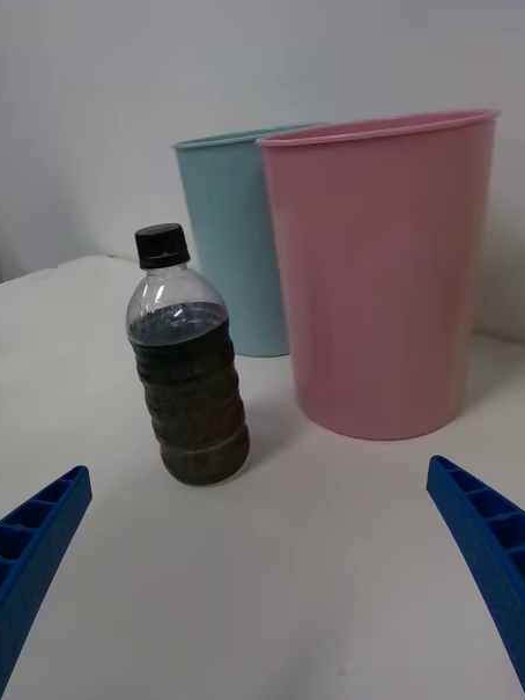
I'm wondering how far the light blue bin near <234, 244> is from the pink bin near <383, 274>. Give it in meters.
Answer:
0.191 m
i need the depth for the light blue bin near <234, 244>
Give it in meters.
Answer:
0.442 m
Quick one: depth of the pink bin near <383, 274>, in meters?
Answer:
0.291 m
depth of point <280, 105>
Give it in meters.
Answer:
0.539 m
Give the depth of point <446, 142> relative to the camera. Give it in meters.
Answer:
0.252 m
